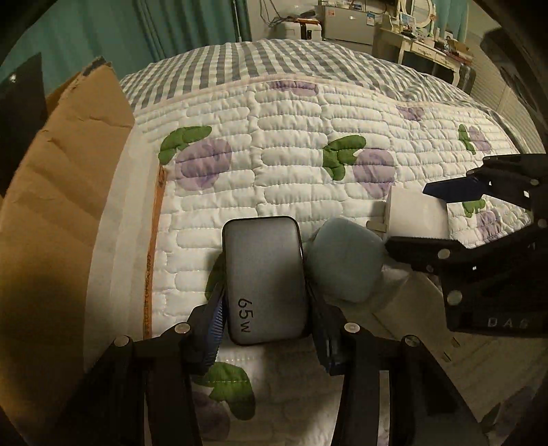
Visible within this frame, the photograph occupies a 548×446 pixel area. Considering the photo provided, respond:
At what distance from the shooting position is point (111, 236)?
0.250 feet

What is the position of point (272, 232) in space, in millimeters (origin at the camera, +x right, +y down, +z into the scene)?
(4, -1, 110)

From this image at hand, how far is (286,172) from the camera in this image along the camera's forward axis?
0.491ft

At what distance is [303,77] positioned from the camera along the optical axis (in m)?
0.154

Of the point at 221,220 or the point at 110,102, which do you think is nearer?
the point at 110,102

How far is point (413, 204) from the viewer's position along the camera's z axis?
0.121 metres

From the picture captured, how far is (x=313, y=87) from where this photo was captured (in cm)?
15.3

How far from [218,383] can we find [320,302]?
7.8cm

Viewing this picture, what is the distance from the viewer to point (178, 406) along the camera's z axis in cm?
4.1

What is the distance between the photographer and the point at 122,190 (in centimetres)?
8.6

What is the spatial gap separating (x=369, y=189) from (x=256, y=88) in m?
0.130

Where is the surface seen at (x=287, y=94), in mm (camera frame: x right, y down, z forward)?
(19, -119, 151)

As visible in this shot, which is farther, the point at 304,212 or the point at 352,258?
the point at 304,212

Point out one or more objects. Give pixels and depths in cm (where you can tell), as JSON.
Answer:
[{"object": "open cardboard box", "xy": [51, 206]}, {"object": "grey charger", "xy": [264, 281], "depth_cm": 10.1}, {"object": "light blue rounded case", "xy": [346, 261], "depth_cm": 11.6}]

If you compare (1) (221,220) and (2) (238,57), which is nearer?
(1) (221,220)

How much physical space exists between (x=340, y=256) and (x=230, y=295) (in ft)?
0.217

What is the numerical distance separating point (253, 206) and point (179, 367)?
0.110m

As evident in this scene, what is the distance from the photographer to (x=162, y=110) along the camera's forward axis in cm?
16.5
